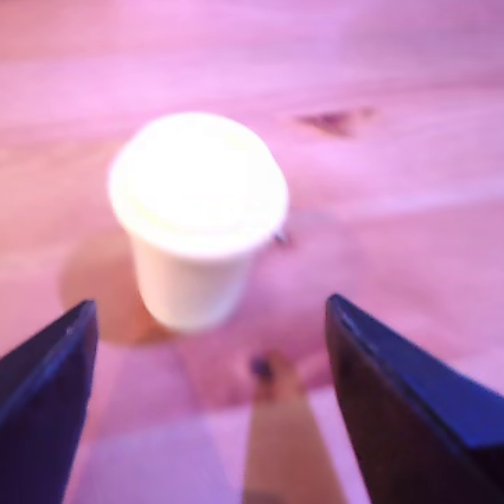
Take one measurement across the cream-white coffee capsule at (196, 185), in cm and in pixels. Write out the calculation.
True span: about 5.0 cm
Edges: (173, 114), (235, 306)
Span in the image = sqrt((235 - 173)^2 + (306 - 114)^2) = 202 px
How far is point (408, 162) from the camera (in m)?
0.203
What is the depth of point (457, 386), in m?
0.091
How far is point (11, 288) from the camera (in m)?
0.161
